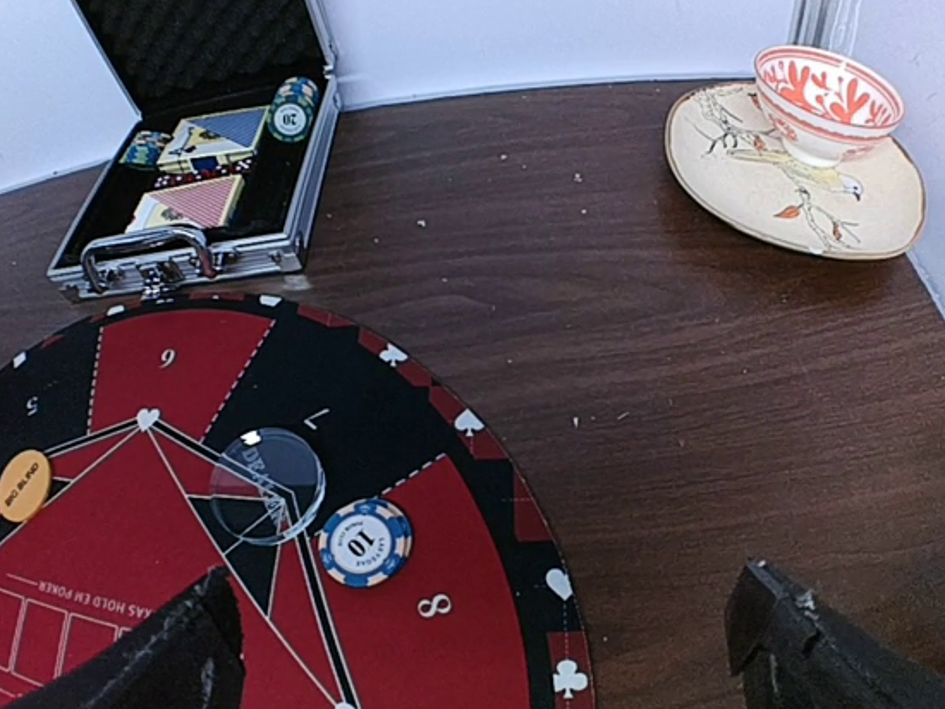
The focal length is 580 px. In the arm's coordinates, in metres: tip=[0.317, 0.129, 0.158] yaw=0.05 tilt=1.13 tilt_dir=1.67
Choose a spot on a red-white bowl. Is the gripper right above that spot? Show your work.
Red-white bowl: at (818, 91)
Where the gripper would land: (529, 673)
Gap right in the picture ~ 0.253 m
Gap up in the picture ~ 0.352 m
Picture right, in the arm's axes = (cos(yaw), sin(yaw)) = (cos(0.05), sin(0.05)) = (0.999, 0.050)
Picture up, in the arm's axes = (-sin(yaw), cos(yaw)) = (-0.050, 0.999)
Move = gap right * picture right + gap up * picture up = 0.253 * (0.999, 0.050) + 0.352 * (-0.050, 0.999) = (0.235, 0.364) m
Goal = tip + move = (0.317, 0.129) + (0.235, 0.364) = (0.552, 0.493) m
Length of the move = sqrt(0.235**2 + 0.364**2) = 0.433 m
Lined up (within 0.02 m)? 0.433 >= 0.02, so no
